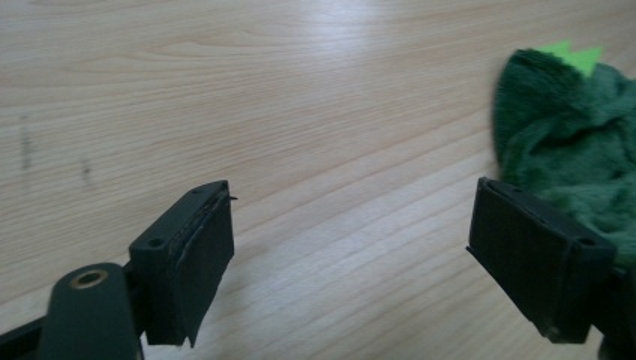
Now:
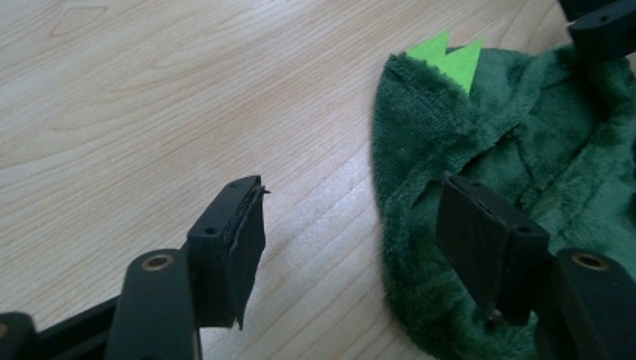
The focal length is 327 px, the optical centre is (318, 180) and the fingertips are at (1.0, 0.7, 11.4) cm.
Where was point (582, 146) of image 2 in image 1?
out of view
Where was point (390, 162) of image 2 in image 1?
[512, 118]
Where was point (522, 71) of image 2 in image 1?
[626, 84]
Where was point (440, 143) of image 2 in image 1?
[555, 113]
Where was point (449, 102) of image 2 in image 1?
[571, 80]
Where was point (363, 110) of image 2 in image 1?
[484, 84]
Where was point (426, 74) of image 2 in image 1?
[553, 60]
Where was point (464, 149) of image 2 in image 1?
[578, 117]
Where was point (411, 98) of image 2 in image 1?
[536, 76]
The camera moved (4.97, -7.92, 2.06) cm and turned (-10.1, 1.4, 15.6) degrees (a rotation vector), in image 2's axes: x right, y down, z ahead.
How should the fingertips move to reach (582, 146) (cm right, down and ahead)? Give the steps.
Same point in image 1: out of view, so can't triangulate
Depth ≈ 14.2 cm
Right of the camera = (x − centre x) × depth / focal length = (582 − 318) × 14.2 / 327 = 11.5 cm
Down from the camera = (y − centre y) × depth / focal length = (146 − 180) × 14.2 / 327 = -1.5 cm
Offset = (right, down, depth) − fingertips = (11.5, -1.5, 14.2) − (1.0, 0.7, 11.4) = (10.5, -2.2, 2.8) cm
Would closing now pinch that exact spot? no
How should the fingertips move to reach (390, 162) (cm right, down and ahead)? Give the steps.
Same point in image 1: (512, 118)
Lens distortion: small
With the camera's turn undone = (512, 118) rotated by (10.1, -1.4, -15.6) degrees = (481, 5)
Shift in y = 5 − 162 = -157 px
Pixels from centre = 5 − 180 = -175 px
Depth = (focal length × move down − pixels from centre × move ahead) / shift = (327 × (-7.92) − (-175) × 2.06) / (-157) = (-2589.84 − (-360.5)) / (-157) = -2229.34 / (-157) = 14.2 cm
Right of the camera = (x − centre x) × depth / focal length = (390 − 318) × 14.2 / 327 = 3.1 cm
Down from the camera = (y − centre y) × depth / focal length = (162 − 180) × 14.2 / 327 = -0.8 cm
Offset = (right, down, depth) − fingertips = (3.1, -0.8, 14.2) − (1.0, 0.7, 11.4) = (2.1, -1.5, 2.8) cm
Would closing now pinch that exact spot? no
